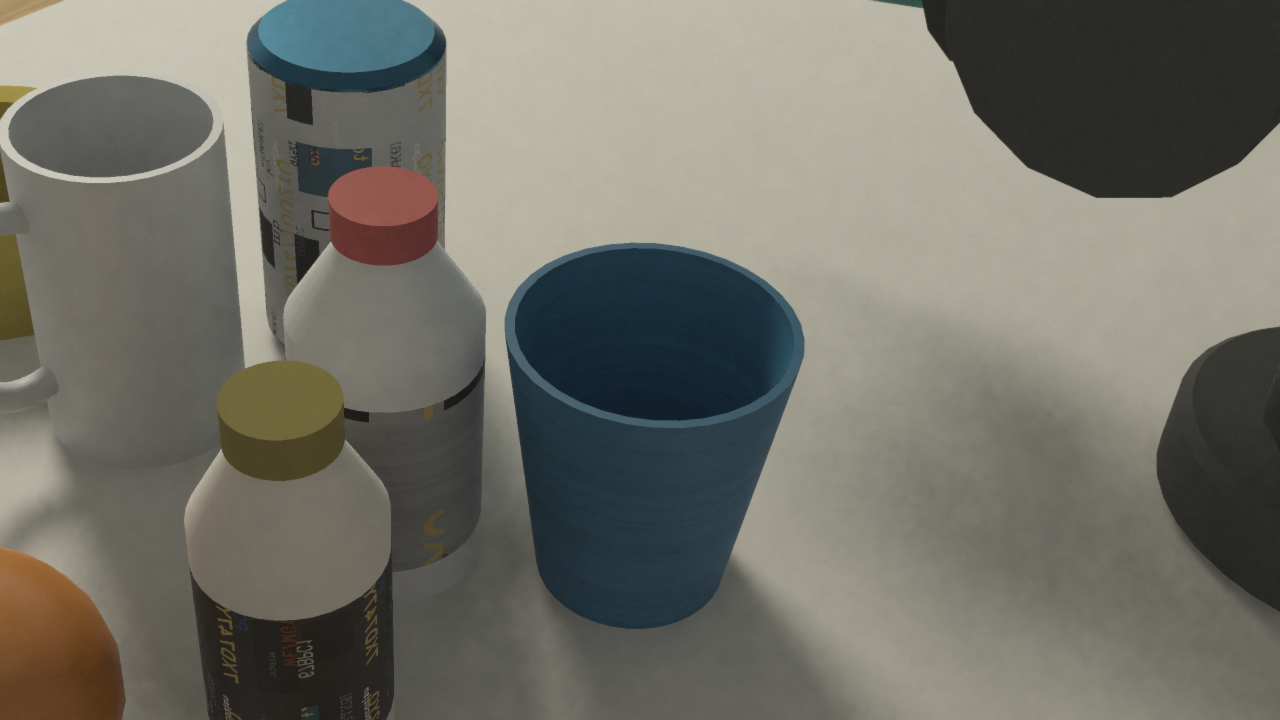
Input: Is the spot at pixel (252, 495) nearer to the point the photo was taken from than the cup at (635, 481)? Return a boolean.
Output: true
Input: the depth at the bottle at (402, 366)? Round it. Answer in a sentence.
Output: Relative to the camera, the bottle at (402, 366) sits at a depth of 46 centimeters.
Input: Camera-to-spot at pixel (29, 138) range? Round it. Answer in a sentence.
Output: From where the picture was taken, the spot at pixel (29, 138) is about 52 centimeters away.
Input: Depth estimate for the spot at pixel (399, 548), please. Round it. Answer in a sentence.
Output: The picture puts the spot at pixel (399, 548) at a depth of 50 centimeters.
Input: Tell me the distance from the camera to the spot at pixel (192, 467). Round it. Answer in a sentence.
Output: Looking through the camera, the spot at pixel (192, 467) is about 56 centimeters away.
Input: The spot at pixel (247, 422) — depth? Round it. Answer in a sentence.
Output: In this image, the depth of the spot at pixel (247, 422) is roughly 39 centimeters.
